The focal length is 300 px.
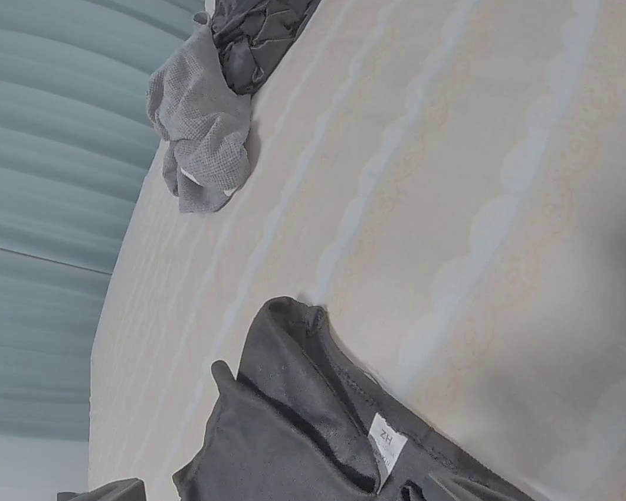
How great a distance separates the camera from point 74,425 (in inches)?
68.12

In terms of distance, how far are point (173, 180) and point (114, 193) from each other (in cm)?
116.3

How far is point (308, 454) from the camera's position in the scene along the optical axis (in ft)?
0.44

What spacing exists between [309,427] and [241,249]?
0.17m

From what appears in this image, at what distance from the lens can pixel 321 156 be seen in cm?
22.8

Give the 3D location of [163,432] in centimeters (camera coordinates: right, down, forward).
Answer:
(-17.8, 21.0, 29.1)

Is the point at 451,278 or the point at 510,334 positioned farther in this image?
the point at 451,278

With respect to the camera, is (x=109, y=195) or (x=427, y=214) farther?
(x=109, y=195)

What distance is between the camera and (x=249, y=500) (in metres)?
0.15

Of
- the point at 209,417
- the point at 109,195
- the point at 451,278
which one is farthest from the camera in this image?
the point at 109,195

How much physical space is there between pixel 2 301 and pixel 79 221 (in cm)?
69.5

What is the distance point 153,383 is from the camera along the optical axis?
36.0 centimetres

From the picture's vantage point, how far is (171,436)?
271mm

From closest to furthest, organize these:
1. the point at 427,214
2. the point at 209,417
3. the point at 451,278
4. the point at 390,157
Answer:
1. the point at 451,278
2. the point at 427,214
3. the point at 390,157
4. the point at 209,417

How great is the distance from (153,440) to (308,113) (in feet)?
1.35

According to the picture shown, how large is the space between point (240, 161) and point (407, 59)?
174 millimetres

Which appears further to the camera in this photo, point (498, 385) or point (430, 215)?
point (430, 215)

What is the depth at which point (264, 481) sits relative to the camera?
0.15 meters

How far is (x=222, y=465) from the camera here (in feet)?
0.60

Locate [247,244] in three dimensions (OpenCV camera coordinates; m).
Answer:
(-0.057, -0.006, 0.267)

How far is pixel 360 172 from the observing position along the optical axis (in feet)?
0.63

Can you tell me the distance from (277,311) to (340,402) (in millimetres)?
70

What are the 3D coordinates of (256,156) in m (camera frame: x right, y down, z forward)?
(-0.055, -0.097, 0.315)
